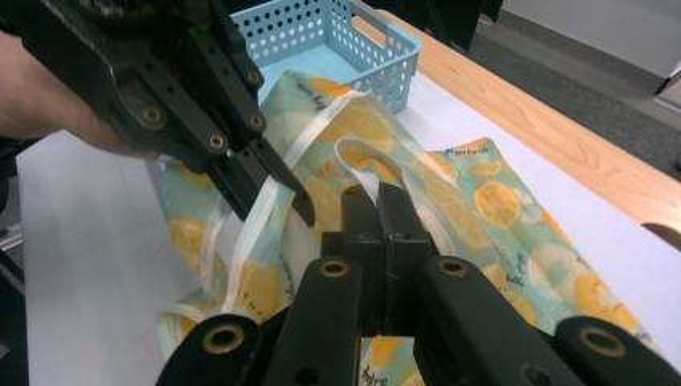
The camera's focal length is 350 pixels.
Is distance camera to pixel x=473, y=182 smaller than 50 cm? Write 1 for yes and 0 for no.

1

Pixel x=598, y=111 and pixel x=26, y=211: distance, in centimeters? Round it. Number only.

166

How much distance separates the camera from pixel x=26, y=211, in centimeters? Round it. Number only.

38

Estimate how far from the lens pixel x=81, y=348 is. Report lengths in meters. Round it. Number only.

0.28

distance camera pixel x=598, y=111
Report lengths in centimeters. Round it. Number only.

132

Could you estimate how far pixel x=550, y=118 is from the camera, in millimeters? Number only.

436

